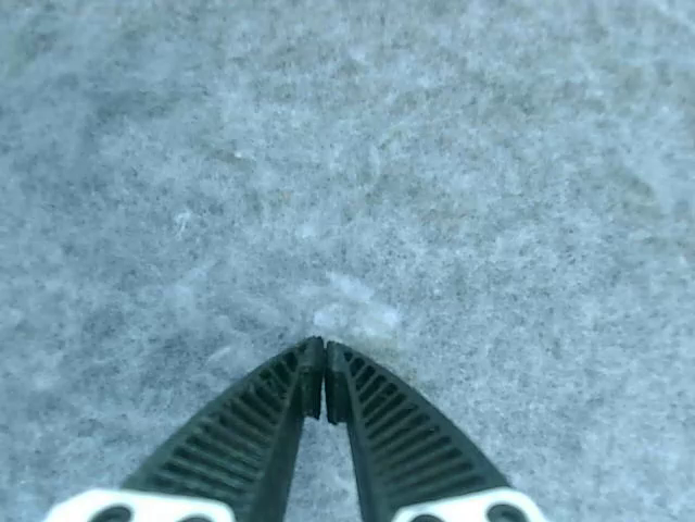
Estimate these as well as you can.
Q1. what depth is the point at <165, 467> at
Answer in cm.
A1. 8.2 centimeters

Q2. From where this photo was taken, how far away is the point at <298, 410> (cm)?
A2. 10.7 centimeters

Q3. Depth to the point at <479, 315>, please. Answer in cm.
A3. 13.8 centimeters

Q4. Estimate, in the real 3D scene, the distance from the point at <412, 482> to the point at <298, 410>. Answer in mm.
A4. 34 millimeters

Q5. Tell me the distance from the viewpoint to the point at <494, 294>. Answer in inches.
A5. 5.4 inches

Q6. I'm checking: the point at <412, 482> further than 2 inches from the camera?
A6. Yep

